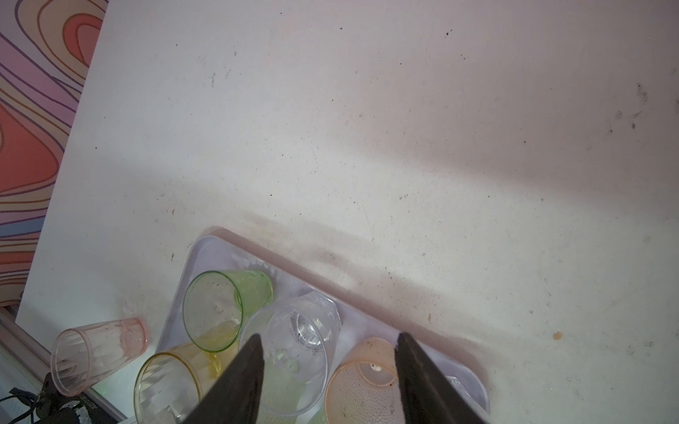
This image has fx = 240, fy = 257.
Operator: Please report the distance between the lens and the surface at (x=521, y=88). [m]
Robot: ~0.256 m
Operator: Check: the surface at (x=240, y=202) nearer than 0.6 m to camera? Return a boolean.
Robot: true
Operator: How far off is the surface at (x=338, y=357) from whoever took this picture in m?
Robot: ~0.275 m
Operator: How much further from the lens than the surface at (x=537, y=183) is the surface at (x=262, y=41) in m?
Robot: ~0.111 m
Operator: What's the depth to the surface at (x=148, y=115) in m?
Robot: ~0.399 m
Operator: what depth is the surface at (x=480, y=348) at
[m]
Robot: ~0.240 m
